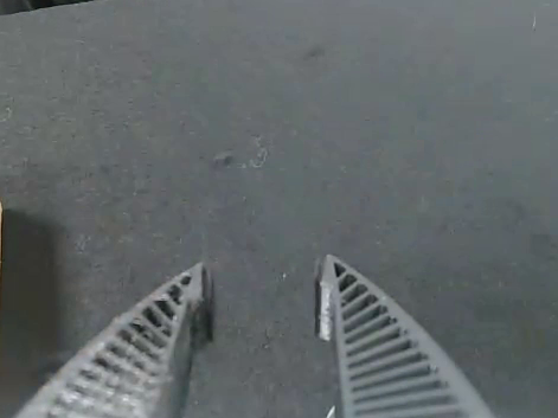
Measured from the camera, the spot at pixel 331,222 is 268 millimeters away.
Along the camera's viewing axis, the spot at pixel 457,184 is 280 millimeters out.
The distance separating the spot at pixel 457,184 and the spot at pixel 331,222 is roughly 70 millimeters.
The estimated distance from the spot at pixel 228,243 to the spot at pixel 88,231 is 72 millimeters.
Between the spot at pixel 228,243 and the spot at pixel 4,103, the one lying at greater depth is the spot at pixel 4,103.
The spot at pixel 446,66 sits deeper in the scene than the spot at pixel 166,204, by 54 millimeters.
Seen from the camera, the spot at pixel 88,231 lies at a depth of 269 millimeters.
